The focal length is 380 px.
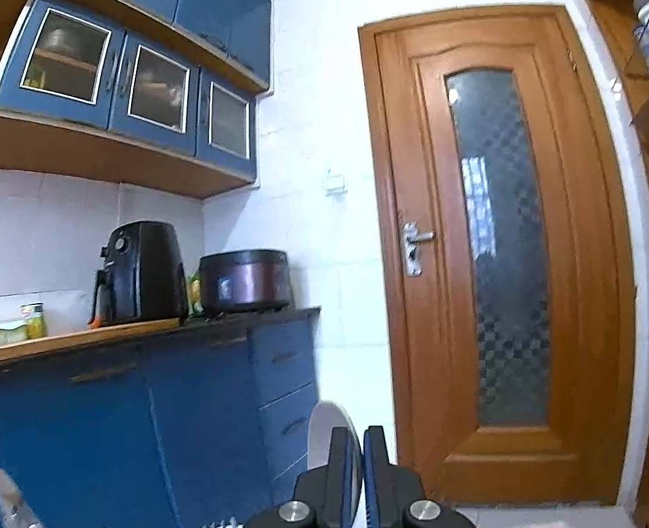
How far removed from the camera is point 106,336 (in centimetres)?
60.2

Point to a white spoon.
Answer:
(323, 432)

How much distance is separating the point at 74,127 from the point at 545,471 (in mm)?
1783

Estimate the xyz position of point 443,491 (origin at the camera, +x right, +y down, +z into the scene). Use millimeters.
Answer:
(434, 816, 1142)

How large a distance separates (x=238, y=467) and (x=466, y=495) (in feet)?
2.753

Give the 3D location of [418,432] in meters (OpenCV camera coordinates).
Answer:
(0.329, 0.585, 1.205)

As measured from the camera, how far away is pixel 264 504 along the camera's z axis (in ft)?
3.106

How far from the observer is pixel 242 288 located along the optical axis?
3.829ft

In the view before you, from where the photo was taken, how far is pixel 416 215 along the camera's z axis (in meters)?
1.260

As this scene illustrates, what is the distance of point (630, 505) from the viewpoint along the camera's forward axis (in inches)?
30.82

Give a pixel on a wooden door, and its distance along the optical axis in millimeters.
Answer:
(494, 247), 1151 millimeters

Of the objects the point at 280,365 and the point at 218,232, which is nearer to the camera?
the point at 280,365

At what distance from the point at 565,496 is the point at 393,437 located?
27.63 inches

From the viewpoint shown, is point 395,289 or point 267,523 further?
point 395,289

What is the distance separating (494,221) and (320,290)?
66.6cm

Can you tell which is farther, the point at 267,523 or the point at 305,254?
the point at 305,254

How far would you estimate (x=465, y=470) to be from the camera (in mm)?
1119

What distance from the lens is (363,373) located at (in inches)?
51.61

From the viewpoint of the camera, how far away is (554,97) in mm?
1069
